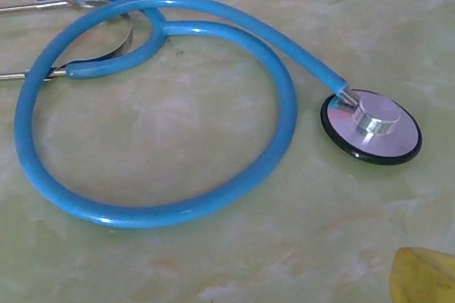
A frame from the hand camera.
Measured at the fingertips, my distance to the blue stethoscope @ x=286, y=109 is 12.1 cm.
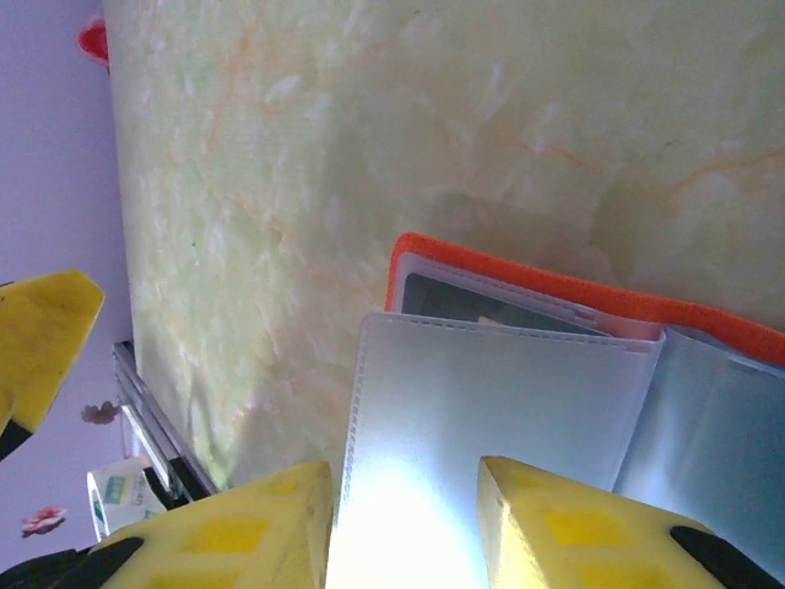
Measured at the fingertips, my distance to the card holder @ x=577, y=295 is 5.5 cm.
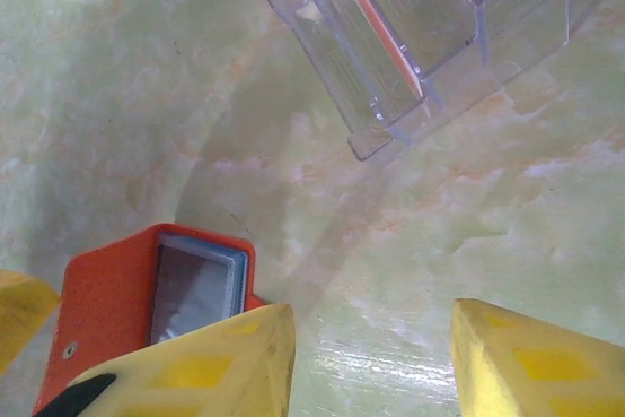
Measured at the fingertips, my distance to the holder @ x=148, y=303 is 22.9 cm.
